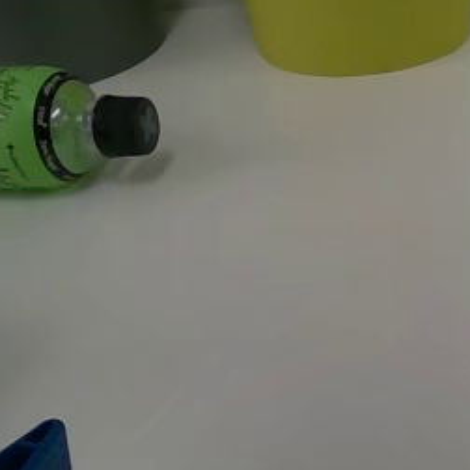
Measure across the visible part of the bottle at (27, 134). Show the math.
Physical size ≈ 6.4 cm
Edges: (27, 66), (27, 191)
Size in pixels = 191 − 66 = 125 px
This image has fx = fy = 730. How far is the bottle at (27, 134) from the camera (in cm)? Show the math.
Distance from the camera = focal length × physical size / size in pixels = 730 × 6.4 / 125 = 37.4 cm
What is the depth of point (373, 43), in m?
0.461
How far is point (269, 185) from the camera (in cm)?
37.0
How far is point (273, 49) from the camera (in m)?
0.495
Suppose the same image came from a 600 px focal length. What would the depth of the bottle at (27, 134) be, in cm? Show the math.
Distance from the camera = focal length × physical size / size in pixels = 600 × 6.4 / 125 = 30.7 cm
